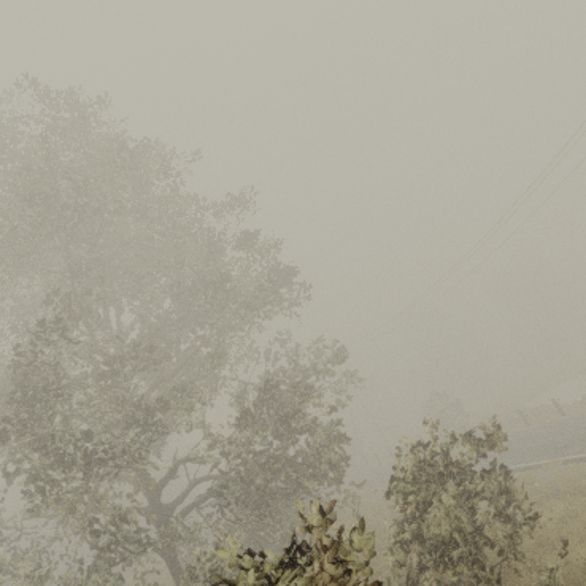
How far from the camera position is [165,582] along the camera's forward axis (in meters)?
28.4

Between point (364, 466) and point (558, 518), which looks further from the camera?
point (364, 466)

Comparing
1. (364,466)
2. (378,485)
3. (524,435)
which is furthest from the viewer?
(364,466)

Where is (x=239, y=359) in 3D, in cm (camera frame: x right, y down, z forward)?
(-227, 253, 1990)

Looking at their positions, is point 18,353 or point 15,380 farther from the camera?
point 15,380

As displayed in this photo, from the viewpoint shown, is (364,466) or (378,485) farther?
(364,466)

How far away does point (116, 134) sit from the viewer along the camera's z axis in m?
18.9

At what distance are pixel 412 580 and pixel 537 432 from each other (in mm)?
17319

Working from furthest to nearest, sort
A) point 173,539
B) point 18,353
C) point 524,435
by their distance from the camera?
point 524,435, point 173,539, point 18,353

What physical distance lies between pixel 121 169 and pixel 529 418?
28066 mm

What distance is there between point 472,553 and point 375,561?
671cm

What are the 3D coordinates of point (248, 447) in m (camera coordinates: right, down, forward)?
(-1.40, 4.30, 14.65)

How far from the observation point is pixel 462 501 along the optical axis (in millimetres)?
10060

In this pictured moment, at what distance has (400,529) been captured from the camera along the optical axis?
10002 millimetres

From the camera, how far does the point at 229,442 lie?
47.1 feet

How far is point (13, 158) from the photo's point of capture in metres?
16.4

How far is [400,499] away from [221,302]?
11.0 m

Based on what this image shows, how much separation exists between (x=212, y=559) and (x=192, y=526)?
3.16 meters

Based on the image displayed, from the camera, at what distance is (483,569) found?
8.81 metres

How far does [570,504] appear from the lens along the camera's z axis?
44.1ft

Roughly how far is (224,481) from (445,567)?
8.57 metres
